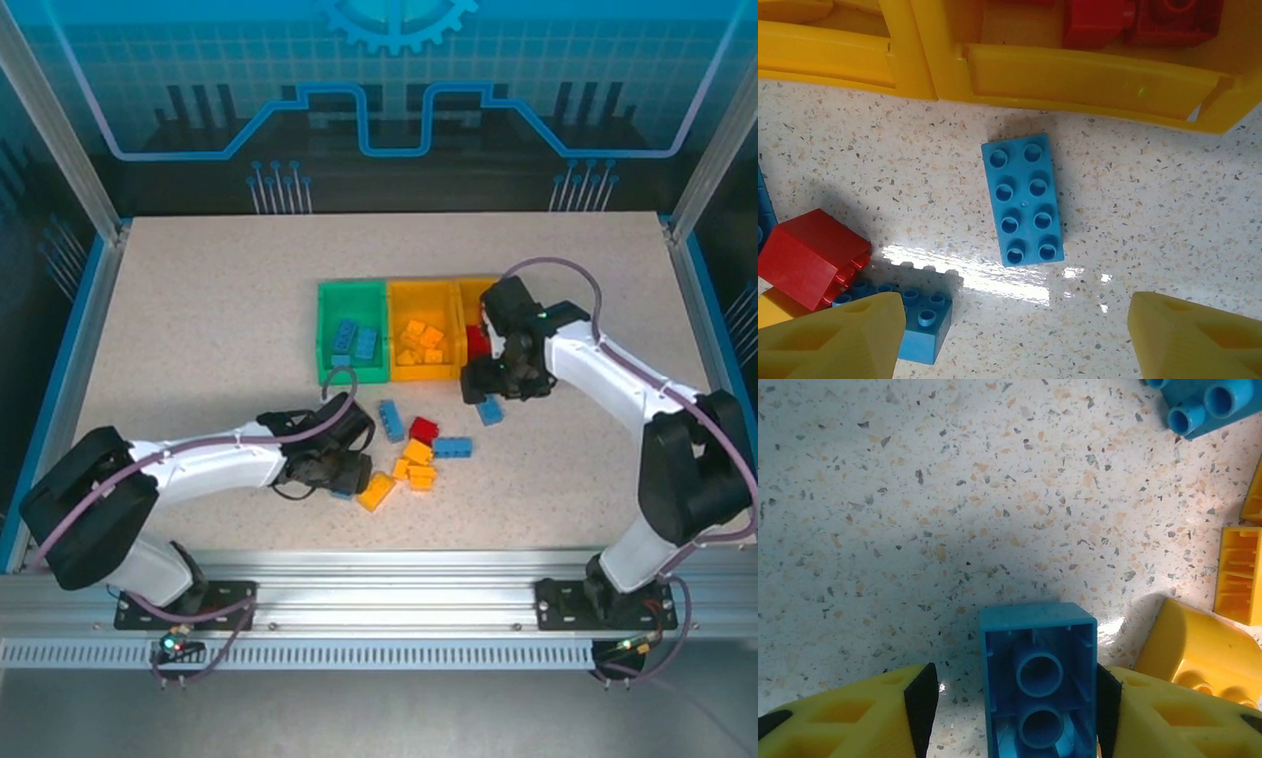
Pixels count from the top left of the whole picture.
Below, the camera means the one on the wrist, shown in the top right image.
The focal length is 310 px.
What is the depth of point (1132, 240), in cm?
16.9
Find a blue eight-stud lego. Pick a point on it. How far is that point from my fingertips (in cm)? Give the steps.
Where the fingertips would meet: pixel (1015, 307), depth: about 9.3 cm
Blue eight-stud lego: pixel (1023, 200), depth: about 14.9 cm
Forward = object depth - fingertip depth = 14.9 - 9.3 = 5.6 cm
Right of the fingertips: about 0.5 cm
Down from the fingertips: about -3.1 cm
Straight-line distance = sqrt(forward^2 + right^2 + down^2) = sqrt(5.6^2 + 0.5^2 + (-3.1)^2) = 6.4 cm
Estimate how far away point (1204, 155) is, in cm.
15.6
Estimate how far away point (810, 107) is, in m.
0.17
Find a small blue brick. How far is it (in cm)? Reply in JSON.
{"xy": [924, 322], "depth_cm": 15.9}
